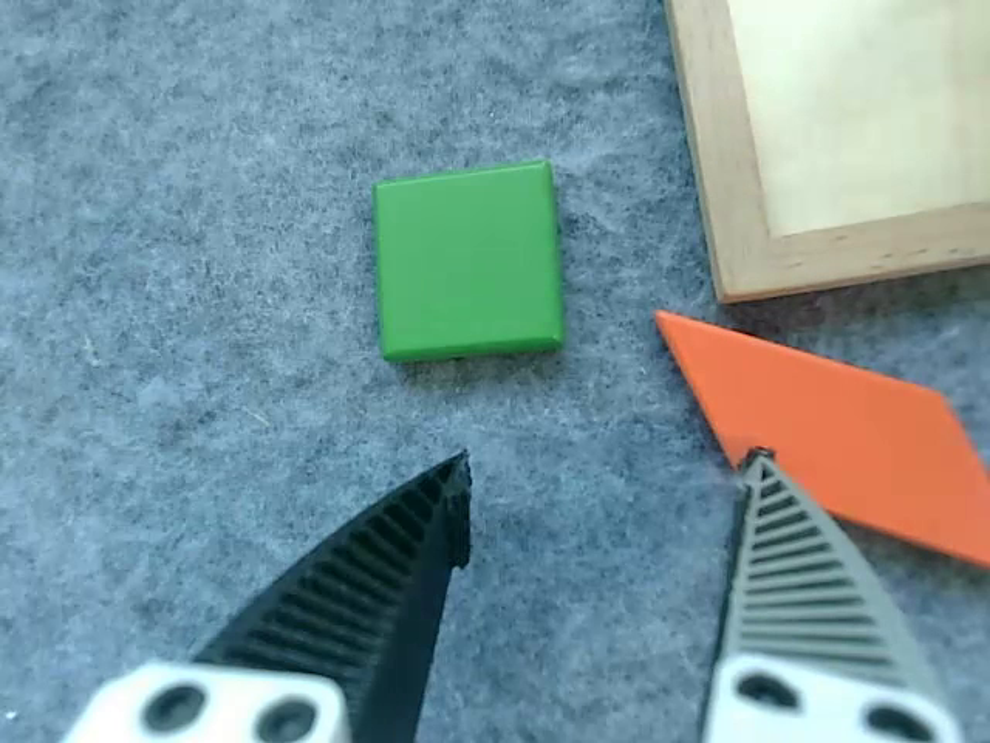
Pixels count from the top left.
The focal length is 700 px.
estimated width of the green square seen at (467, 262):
3.4 centimeters.
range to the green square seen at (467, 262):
12.9 centimeters.
